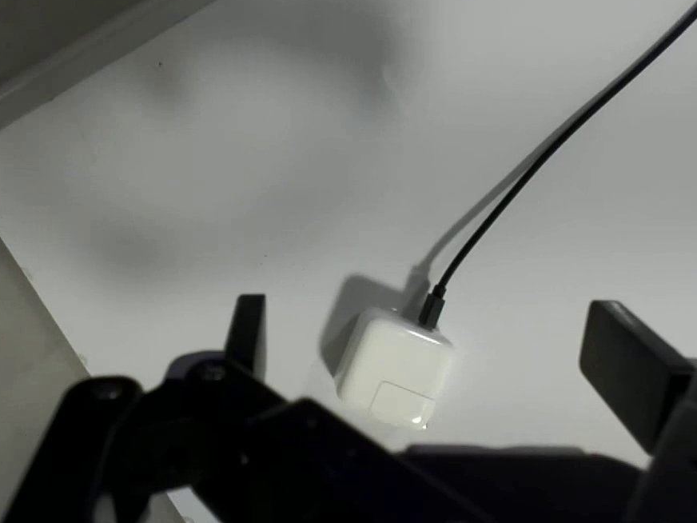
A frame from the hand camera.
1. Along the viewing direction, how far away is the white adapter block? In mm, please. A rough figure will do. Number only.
263
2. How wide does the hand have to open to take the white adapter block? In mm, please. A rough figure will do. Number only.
46
